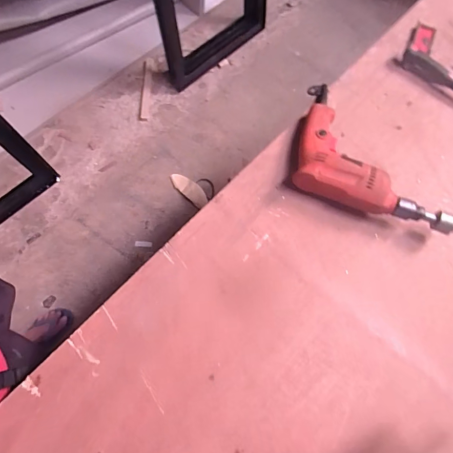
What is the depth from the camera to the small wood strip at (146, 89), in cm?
169.7
